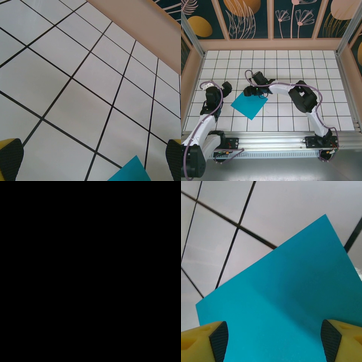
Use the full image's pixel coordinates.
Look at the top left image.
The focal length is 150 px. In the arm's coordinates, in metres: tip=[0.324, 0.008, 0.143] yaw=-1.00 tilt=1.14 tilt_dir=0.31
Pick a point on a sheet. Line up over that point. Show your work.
Sheet: at (132, 172)
Where the gripper would land: (43, 170)
Gap right in the picture ≈ 0.150 m
Gap up in the picture ≈ 0.005 m
Picture right, in the arm's axes = (cos(yaw), sin(yaw)) = (cos(-1.00), sin(-1.00)) = (0.540, -0.841)
Picture up, in the arm's axes = (-sin(yaw), cos(yaw)) = (0.841, 0.540)
Move = gap right × picture right + gap up × picture up = 0.150 × (0.540, -0.841) + 0.005 × (0.841, 0.540) = (0.085, -0.123) m
Target = tip + move = (0.324, 0.008) + (0.085, -0.123) = (0.409, -0.115) m
Length of the move = √(0.085² + (-0.123)²) = 0.150 m
Already lined up (within 0.02 m)? 0.150 ≥ 0.02, so no
